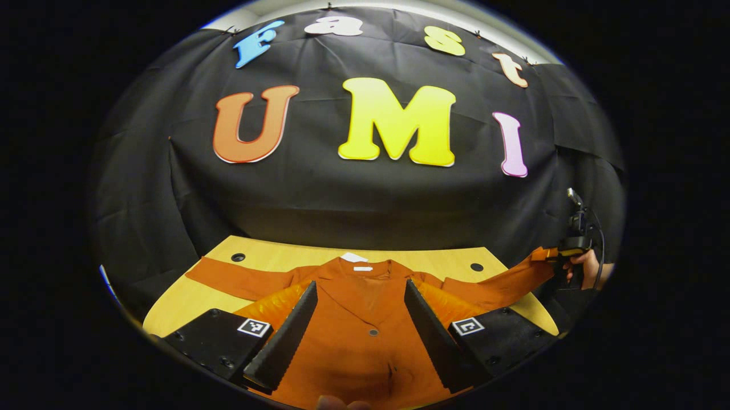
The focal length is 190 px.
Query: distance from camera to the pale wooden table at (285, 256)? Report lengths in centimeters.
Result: 58.3 centimeters.
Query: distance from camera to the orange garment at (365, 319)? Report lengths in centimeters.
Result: 31.7 centimeters.
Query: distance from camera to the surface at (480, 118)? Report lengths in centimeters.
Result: 46.4 centimeters.
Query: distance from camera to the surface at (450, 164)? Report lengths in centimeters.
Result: 51.9 centimeters.
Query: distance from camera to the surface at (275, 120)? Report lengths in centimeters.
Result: 47.1 centimeters.
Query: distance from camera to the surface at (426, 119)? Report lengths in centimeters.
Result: 47.5 centimeters.
